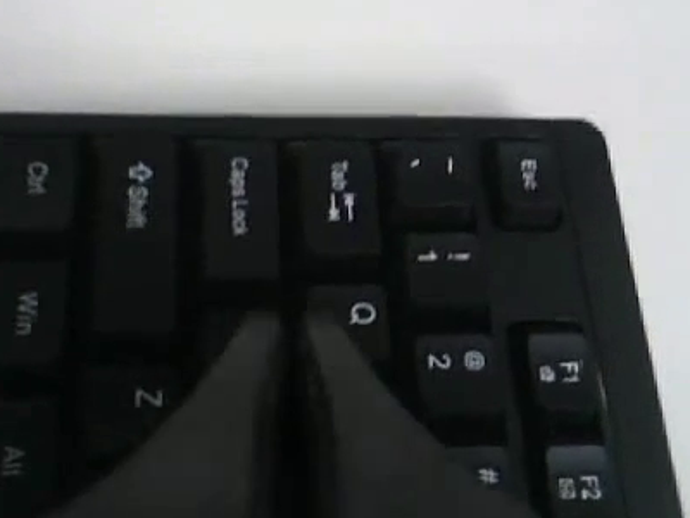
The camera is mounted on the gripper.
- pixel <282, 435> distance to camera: 10.1 cm.
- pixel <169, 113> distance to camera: 18.0 cm.
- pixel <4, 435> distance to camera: 13.9 cm.
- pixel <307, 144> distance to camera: 16.4 cm.
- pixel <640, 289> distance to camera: 18.9 cm.
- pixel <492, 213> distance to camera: 16.9 cm.
